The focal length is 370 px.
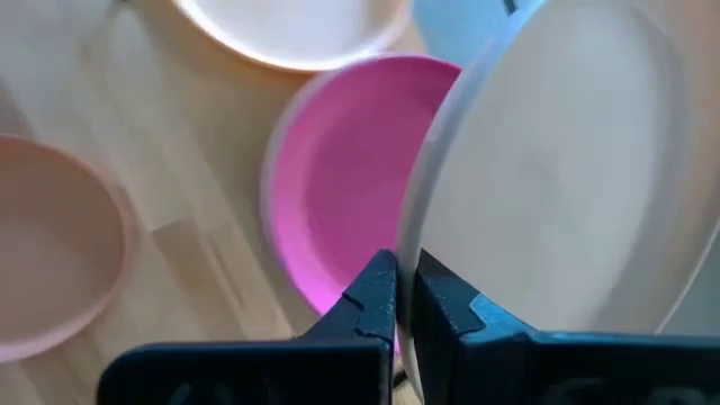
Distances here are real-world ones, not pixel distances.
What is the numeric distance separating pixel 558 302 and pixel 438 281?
11.0cm

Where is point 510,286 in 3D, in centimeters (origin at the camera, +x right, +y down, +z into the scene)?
(5.6, 3.2, 14.2)

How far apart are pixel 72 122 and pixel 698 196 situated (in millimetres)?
469

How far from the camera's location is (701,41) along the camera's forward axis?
0.476 ft

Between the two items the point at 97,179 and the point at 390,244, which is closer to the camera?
the point at 390,244

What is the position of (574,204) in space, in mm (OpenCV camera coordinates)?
(87, 0, 151)

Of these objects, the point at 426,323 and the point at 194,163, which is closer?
the point at 426,323

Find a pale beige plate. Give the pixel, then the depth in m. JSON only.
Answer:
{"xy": [552, 179], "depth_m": 0.140}

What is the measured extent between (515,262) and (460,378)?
0.092 meters

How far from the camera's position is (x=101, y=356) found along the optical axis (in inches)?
13.07

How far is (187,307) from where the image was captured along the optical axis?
36.1 centimetres

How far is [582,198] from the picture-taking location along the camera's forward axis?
0.499 feet

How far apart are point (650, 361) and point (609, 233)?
159 millimetres

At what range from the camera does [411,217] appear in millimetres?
91

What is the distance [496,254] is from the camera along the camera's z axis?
0.135 metres

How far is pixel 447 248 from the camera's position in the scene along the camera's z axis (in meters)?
0.121

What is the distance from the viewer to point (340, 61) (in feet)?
0.909

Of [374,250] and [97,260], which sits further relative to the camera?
[97,260]
